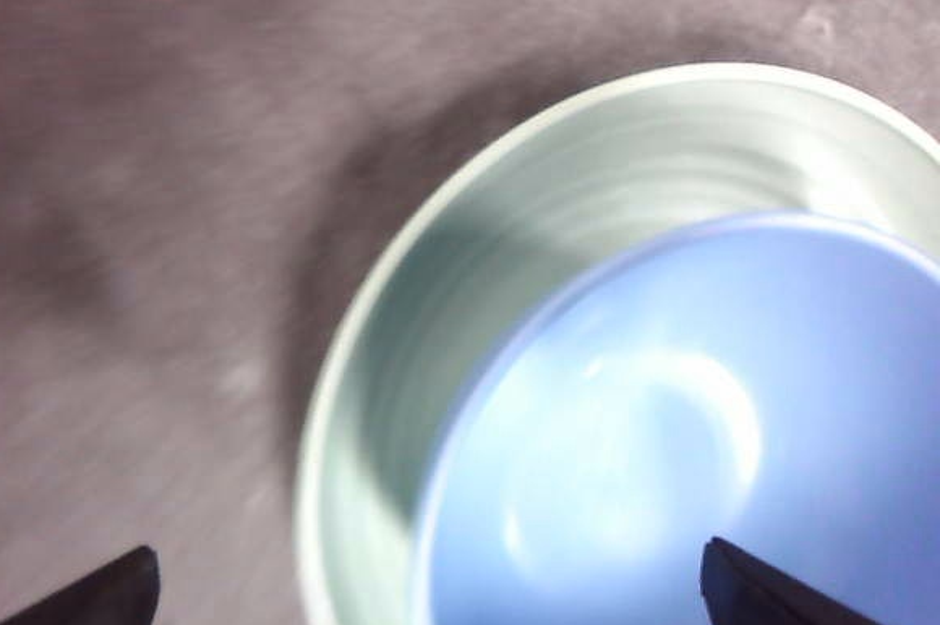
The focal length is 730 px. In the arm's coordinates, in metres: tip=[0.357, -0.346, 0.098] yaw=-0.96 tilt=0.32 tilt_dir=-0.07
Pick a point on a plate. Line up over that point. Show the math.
Plate: at (438, 319)
Where the gripper would land: (417, 527)
Offset right in the picture ≈ 0.015 m
Offset up in the picture ≈ 0.040 m
Picture right, in the arm's axes = (cos(yaw), sin(yaw)) = (cos(-0.96), sin(-0.96)) = (0.574, -0.819)
Picture up, in the arm's axes = (-sin(yaw), cos(yaw)) = (0.819, 0.574)
Move = offset right × picture right + offset up × picture up = 0.015 × (0.574, -0.819) + 0.040 × (0.819, 0.574) = (0.041, 0.011) m
Target = tip + move = (0.357, -0.346) + (0.041, 0.011) = (0.398, -0.335) m
Length of the move = √(0.041² + 0.011²) = 0.042 m
Lined up before the move (within 0.02 m)? 0.042 ≥ 0.02, so no
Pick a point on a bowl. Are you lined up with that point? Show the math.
Bowl: at (632, 531)
Where the gripper would land: (417, 527)
Offset right in the picture ≈ 0.066 m
Offset up in the picture ≈ -0.018 m
Picture right, in the arm's axes = (cos(yaw), sin(yaw)) = (cos(-0.96), sin(-0.96)) = (0.574, -0.819)
Picture up, in the arm's axes = (-sin(yaw), cos(yaw)) = (0.819, 0.574)
Move = offset right × picture right + offset up × picture up = 0.066 × (0.574, -0.819) + (-0.018) × (0.819, 0.574) = (0.023, -0.064) m
Target = tip + move = (0.357, -0.346) + (0.023, -0.064) = (0.380, -0.410) m
Length of the move = √(0.023² + (-0.064)²) = 0.068 m
Lined up (within 0.02 m)? 0.068 ≥ 0.02, so no
